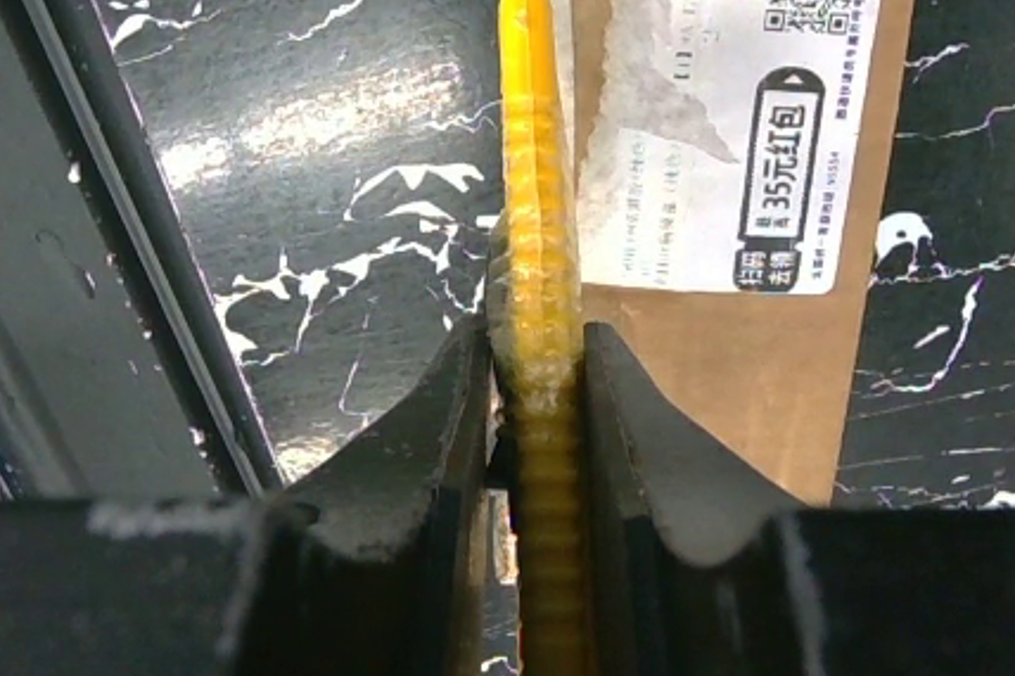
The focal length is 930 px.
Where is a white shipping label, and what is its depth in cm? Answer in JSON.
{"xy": [745, 1], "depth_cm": 16.7}
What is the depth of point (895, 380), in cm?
27.7
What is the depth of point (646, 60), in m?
0.170
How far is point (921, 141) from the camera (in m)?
0.253
